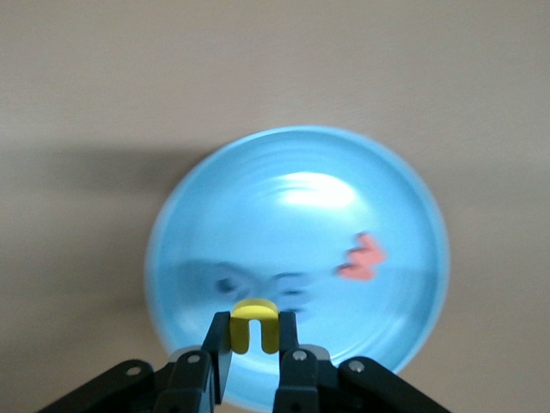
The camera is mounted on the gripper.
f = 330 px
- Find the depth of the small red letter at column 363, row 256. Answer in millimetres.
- In this image, the depth of the small red letter at column 363, row 256 is roughly 236 millimetres.
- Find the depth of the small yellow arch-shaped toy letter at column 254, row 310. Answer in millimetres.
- In this image, the depth of the small yellow arch-shaped toy letter at column 254, row 310 is roughly 144 millimetres.
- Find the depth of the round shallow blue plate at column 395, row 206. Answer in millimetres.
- In this image, the depth of the round shallow blue plate at column 395, row 206 is roughly 225 millimetres.
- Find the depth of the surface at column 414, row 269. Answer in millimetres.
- In this image, the depth of the surface at column 414, row 269 is roughly 230 millimetres.
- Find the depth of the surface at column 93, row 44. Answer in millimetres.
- In this image, the depth of the surface at column 93, row 44 is roughly 210 millimetres.
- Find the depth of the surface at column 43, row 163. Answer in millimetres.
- In this image, the depth of the surface at column 43, row 163 is roughly 218 millimetres.
